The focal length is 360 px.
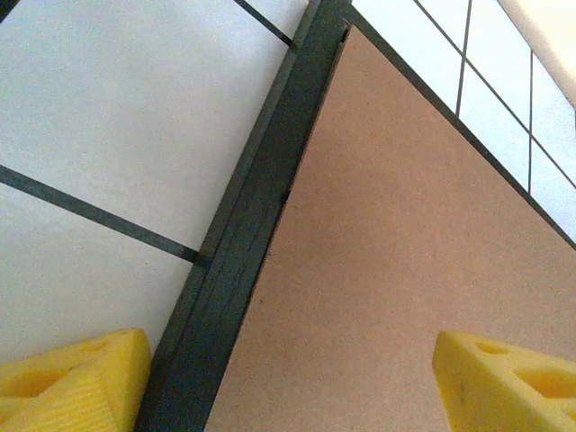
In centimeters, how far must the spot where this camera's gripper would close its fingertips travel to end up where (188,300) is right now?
3.3

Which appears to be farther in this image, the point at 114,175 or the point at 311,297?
the point at 311,297

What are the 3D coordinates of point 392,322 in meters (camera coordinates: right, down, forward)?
(0.046, 0.045, 0.154)

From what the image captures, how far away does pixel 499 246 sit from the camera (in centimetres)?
22.3

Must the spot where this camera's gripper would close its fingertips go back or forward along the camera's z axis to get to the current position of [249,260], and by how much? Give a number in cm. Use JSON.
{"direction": "forward", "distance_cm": 2.0}

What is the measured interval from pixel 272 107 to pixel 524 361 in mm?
108

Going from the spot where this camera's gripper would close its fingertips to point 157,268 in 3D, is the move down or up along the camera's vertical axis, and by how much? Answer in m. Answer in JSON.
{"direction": "up", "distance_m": 0.019}

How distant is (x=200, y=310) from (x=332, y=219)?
64 mm

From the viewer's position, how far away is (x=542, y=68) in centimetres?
33.2

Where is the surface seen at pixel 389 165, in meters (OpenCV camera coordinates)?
(0.048, -0.025, 0.167)

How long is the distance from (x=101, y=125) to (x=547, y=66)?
0.399 m

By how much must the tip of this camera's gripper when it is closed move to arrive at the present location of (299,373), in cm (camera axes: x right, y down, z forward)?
(0.3, 1.8, 2.7)

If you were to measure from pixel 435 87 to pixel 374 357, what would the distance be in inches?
6.40

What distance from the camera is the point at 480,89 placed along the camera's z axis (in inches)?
9.85

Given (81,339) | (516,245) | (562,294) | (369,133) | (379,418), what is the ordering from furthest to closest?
1. (562,294)
2. (516,245)
3. (369,133)
4. (379,418)
5. (81,339)

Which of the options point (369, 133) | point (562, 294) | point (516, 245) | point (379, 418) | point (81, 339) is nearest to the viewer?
point (81, 339)

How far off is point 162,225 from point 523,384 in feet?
0.317

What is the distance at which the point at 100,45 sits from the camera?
4.21 inches

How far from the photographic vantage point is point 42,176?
0.305 feet

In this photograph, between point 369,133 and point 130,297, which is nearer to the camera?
point 130,297

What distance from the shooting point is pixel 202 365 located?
98mm

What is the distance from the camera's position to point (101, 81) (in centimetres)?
10.5

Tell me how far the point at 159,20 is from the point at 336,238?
0.100 m

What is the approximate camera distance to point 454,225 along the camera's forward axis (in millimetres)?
195

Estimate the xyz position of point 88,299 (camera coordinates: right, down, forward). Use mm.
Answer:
(-53, 22, 94)

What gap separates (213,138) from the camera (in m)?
0.124

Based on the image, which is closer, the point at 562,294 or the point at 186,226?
the point at 186,226
